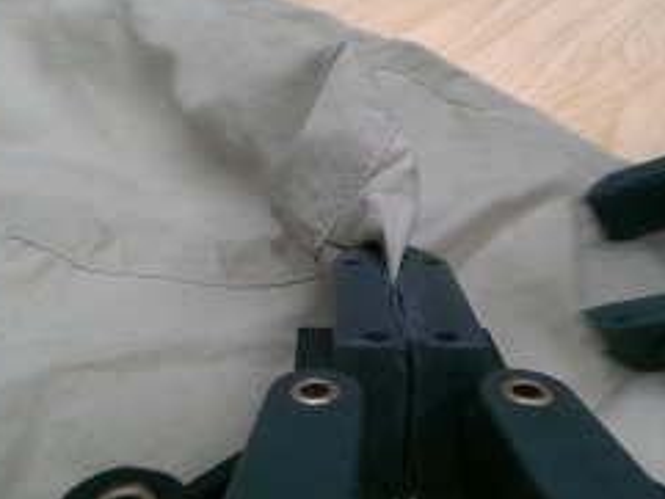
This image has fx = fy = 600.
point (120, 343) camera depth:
17.6cm
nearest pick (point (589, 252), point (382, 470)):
point (382, 470)
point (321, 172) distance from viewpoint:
14.9cm
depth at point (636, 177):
19.2cm
